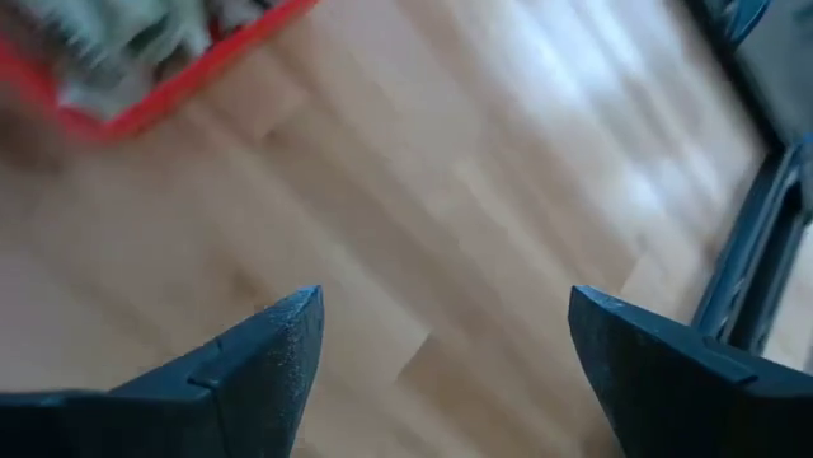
Your fingertips get to the red basket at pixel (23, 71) if you move the hand 169 millimetres left, 57 millimetres up and 82 millimetres forward.
